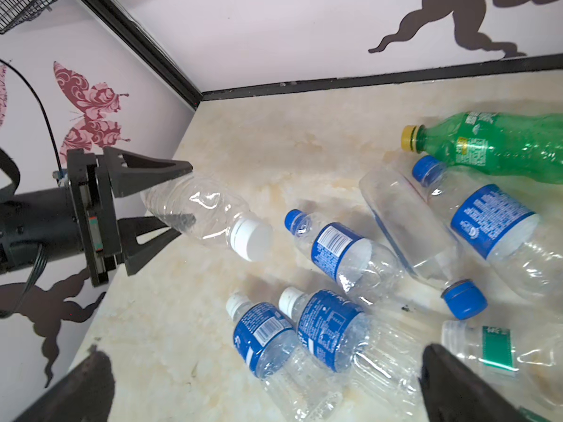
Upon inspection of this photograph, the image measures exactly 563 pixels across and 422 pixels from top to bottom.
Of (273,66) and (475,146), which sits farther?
(273,66)

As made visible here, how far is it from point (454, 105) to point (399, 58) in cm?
12.3

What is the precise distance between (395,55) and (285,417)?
1.561ft

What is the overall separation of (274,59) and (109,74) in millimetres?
347

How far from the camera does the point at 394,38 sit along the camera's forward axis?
0.456m

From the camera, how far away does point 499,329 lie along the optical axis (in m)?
0.276

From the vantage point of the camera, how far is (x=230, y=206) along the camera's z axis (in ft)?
0.873

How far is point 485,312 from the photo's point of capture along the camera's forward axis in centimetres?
31.6

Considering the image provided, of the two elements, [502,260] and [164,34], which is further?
[164,34]

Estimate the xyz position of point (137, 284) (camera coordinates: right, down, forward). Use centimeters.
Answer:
(-26.9, 12.6, 58.7)

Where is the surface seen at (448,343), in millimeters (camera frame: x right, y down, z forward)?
(140, 103, 284)

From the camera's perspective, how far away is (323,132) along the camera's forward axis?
1.654ft

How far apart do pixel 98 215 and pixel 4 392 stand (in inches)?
22.57

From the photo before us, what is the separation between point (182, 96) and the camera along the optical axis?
0.750 metres

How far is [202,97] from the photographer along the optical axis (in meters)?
0.770

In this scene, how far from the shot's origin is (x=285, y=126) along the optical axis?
0.552 metres
